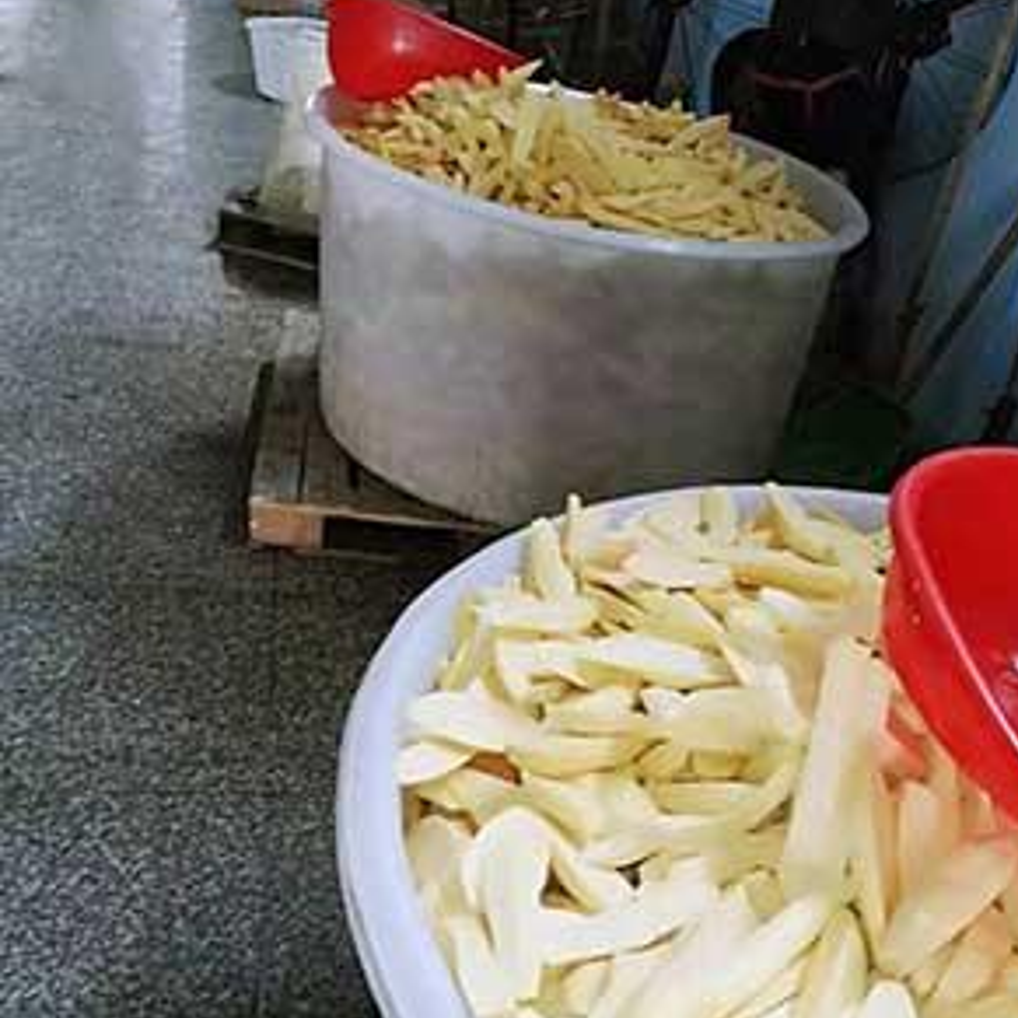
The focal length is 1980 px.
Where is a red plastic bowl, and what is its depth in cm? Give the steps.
Position in the image: (400, 47)
Endpoints: (330, 36), (522, 61)
Apparent size = sqrt((522 - 330)**2 + (61 - 36)**2) = 194 px
Physical size ~ 38.0 cm
Depth = focal length * physical size / apparent size = 1980 * 38.0 / 194 = 387.8 cm
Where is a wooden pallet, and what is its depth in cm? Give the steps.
Position in the image: (327, 474)
Endpoints: (257, 386), (400, 550)
Apparent size = sqrt((400 - 257)**2 + (550 - 386)**2) = 218 px
Physical size ~ 41.8 cm
Depth = focal length * physical size / apparent size = 1980 * 41.8 / 218 = 379.7 cm
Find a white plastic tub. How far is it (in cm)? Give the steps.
Position in the image: (550, 337)
Endpoints: (327, 323), (802, 358)
Apparent size = sqrt((802 - 327)**2 + (358 - 323)**2) = 476 px
Physical size ~ 85.9 cm
Depth = focal length * physical size / apparent size = 1980 * 85.9 / 476 = 357.3 cm
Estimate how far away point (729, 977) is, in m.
1.99
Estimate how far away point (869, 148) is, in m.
4.80
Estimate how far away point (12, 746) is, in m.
3.18
